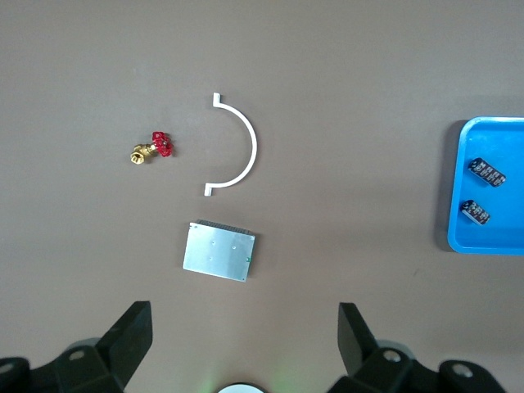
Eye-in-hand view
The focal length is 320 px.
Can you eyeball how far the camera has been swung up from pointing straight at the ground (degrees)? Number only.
9
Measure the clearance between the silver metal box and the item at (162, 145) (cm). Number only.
13.7
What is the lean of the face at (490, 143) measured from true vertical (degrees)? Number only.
89
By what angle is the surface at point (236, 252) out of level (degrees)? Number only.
1
